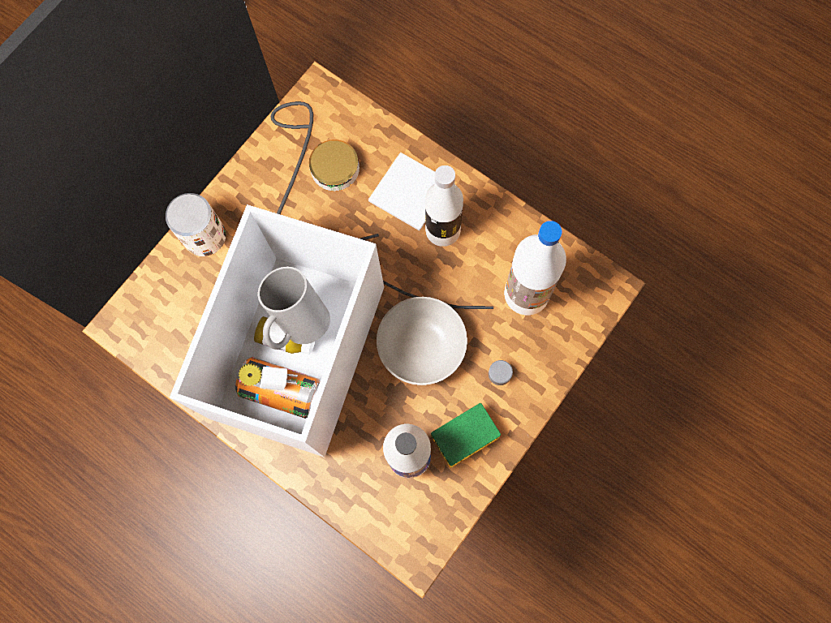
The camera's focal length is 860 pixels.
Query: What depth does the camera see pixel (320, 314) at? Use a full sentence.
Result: The camera sees pixel (320, 314) at a depth of 4.4 feet.
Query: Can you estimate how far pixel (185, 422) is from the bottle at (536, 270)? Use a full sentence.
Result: The Euclidean distance from the bottle at (536, 270) to pixel (185, 422) measures 4.0 feet.
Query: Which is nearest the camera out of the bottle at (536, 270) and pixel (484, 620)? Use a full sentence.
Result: For the bottle at (536, 270) versus pixel (484, 620), closer to the camera is the bottle at (536, 270).
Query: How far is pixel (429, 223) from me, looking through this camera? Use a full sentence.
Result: As far as I can tell, pixel (429, 223) is 4.6 feet from the camera.
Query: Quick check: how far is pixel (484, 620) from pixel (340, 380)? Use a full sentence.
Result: Measured point to point, pixel (484, 620) and pixel (340, 380) are 3.2 feet apart.
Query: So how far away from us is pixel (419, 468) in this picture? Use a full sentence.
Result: From where the picture was taken, pixel (419, 468) is about 4.1 feet away.
